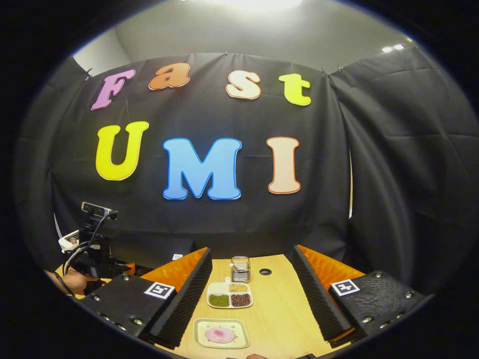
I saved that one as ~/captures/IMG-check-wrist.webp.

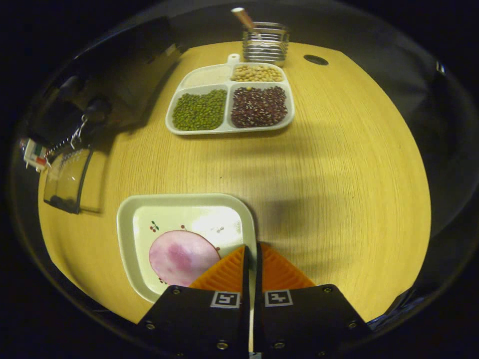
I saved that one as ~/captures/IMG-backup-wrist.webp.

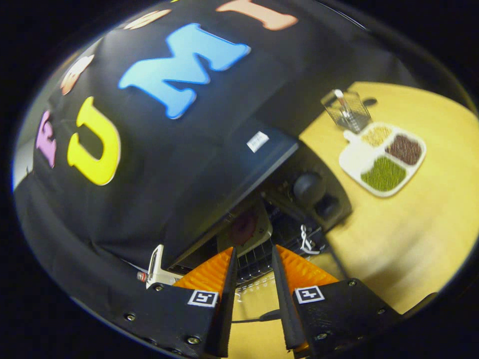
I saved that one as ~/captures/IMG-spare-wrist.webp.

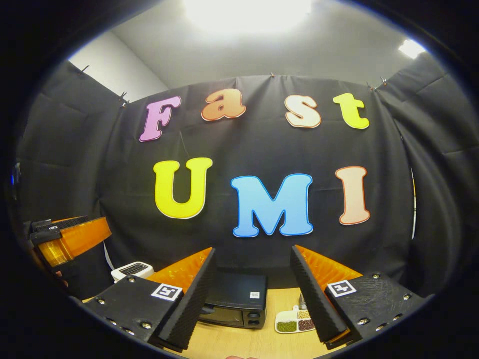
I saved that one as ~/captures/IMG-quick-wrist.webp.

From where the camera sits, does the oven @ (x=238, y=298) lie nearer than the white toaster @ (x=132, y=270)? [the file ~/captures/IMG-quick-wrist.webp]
Yes
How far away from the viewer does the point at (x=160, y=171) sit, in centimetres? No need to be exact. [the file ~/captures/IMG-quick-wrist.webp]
73 cm, roughly.
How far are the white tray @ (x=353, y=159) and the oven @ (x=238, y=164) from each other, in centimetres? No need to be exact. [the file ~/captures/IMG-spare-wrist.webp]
24 cm or so.
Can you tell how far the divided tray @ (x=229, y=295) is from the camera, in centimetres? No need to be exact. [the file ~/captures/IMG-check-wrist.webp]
Close to 42 cm.
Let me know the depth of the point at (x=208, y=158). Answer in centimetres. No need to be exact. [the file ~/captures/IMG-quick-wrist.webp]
Roughly 71 cm.
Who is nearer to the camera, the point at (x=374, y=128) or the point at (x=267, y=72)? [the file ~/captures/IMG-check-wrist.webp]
The point at (x=374, y=128) is closer.
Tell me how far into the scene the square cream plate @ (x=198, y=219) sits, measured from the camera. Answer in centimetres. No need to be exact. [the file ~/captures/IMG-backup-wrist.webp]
Roughly 15 cm from the viewpoint.
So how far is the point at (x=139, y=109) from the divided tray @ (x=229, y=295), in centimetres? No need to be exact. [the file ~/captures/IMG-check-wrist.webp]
I get 99 cm.
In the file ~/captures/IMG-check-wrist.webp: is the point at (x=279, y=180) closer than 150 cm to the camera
Yes
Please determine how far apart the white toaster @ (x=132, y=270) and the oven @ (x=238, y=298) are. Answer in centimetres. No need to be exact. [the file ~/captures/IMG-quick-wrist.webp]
approx 52 cm
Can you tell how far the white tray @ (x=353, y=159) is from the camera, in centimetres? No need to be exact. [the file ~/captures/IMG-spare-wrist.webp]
That's 27 cm.
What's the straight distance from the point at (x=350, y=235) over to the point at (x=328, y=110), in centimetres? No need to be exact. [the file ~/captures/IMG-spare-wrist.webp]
Around 33 cm.
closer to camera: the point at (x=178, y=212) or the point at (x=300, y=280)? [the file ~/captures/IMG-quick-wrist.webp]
Should be the point at (x=300, y=280).
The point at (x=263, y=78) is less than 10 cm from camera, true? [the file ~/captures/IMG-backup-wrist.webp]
No
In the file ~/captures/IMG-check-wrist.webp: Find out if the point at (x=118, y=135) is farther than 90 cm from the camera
No
